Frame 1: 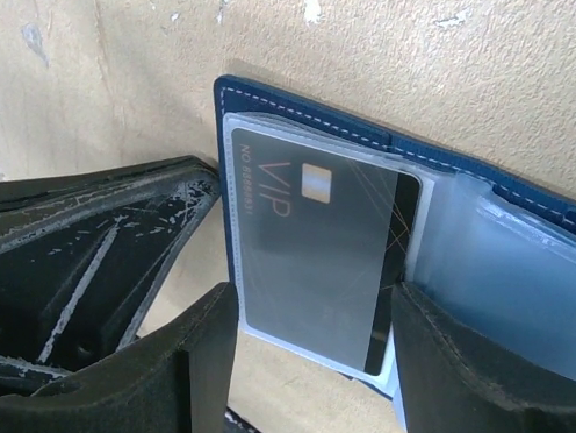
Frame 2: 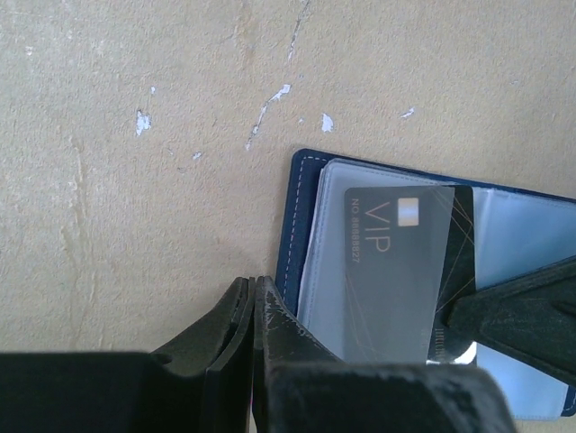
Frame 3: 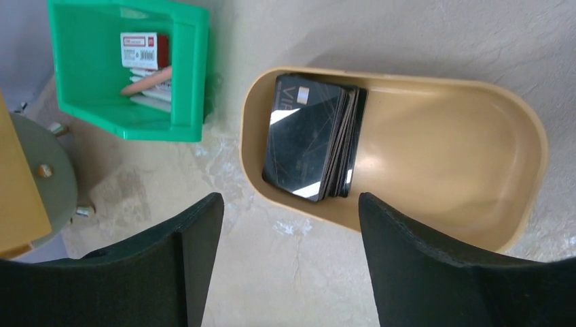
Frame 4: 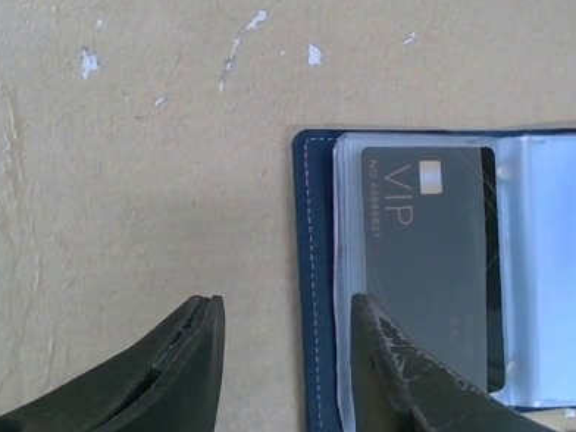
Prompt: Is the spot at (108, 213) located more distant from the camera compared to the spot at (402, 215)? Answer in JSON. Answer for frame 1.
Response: {"answer": true}

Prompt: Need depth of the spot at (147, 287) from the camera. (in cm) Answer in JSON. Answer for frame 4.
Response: {"answer_cm": 19.1}

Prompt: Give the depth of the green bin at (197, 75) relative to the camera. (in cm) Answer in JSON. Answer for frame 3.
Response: {"answer_cm": 26.6}

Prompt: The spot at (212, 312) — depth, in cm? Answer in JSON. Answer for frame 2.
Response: {"answer_cm": 10.2}

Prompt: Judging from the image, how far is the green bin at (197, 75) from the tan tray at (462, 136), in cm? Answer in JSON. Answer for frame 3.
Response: {"answer_cm": 21.9}

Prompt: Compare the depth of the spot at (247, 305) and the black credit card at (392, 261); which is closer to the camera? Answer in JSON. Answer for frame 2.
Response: {"answer": "spot at (247, 305)"}

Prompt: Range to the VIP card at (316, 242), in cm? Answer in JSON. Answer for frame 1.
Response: {"answer_cm": 14.7}

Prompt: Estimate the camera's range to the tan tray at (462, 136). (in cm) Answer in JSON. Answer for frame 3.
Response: {"answer_cm": 18.5}

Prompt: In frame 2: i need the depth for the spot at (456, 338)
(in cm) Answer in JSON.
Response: {"answer_cm": 16.1}

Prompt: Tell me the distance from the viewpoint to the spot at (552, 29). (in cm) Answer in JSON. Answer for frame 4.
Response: {"answer_cm": 23.8}

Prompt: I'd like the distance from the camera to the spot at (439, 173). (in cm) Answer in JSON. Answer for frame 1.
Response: {"answer_cm": 11.5}

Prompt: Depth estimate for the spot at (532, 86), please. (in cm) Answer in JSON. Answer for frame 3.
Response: {"answer_cm": 16.5}

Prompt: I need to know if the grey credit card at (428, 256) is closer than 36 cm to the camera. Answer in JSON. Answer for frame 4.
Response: {"answer": true}

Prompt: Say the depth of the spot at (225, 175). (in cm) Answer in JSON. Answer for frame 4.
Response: {"answer_cm": 19.9}

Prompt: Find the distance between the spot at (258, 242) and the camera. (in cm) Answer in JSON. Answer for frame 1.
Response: {"answer_cm": 16.2}

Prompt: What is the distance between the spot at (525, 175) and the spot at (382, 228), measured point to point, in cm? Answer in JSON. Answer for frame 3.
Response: {"answer_cm": 10.3}

